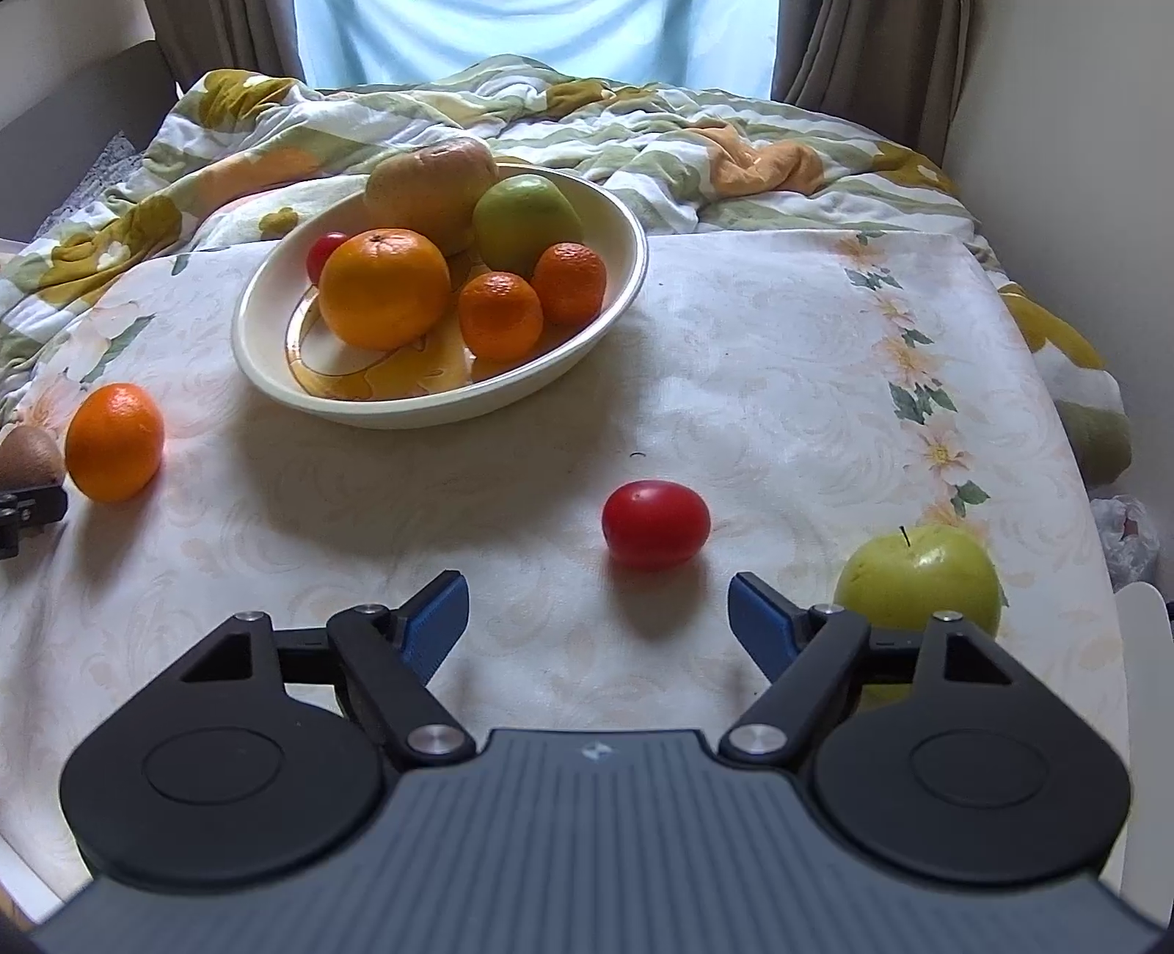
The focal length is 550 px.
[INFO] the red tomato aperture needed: 3 cm
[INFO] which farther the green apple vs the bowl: the bowl
